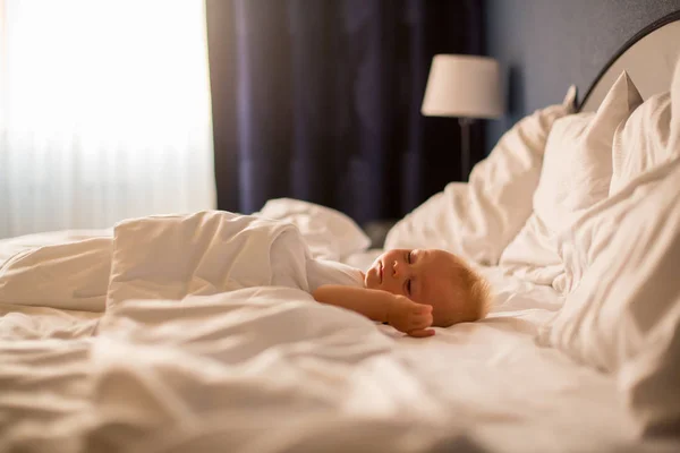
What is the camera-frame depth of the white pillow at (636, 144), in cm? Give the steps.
Edges: (667, 92), (609, 195)
Actual span across the view ≈ 23.8 cm
Apparent span = √((667 - 609)² + (195 - 92)²) = 118 px
Focal length ≈ 640 px
Depth = focal length × actual span / apparent span = 640 × 23.8 / 118 = 129.1 cm
